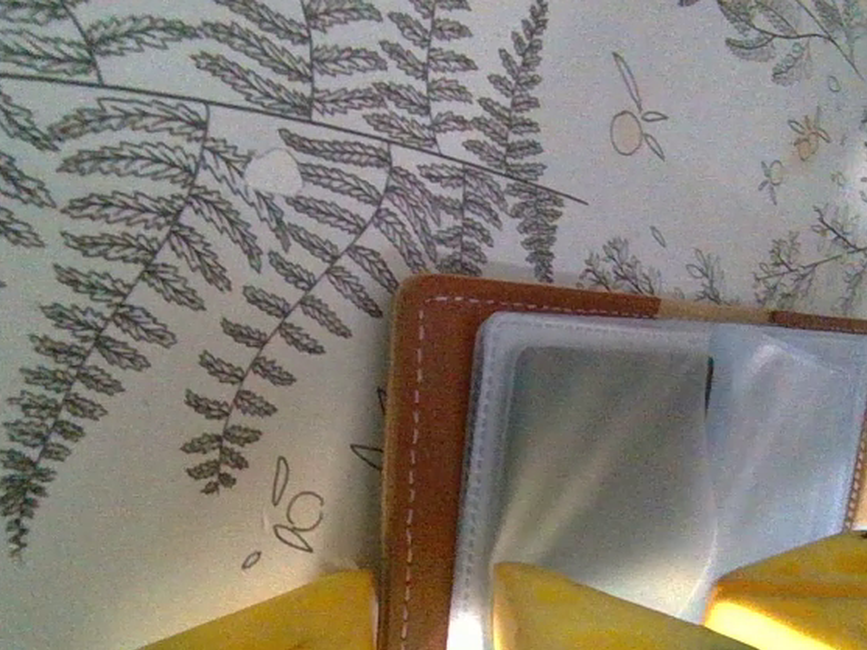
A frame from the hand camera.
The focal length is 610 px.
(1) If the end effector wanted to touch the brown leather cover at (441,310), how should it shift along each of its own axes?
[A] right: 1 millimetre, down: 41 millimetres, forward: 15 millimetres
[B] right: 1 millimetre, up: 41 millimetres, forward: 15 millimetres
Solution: B
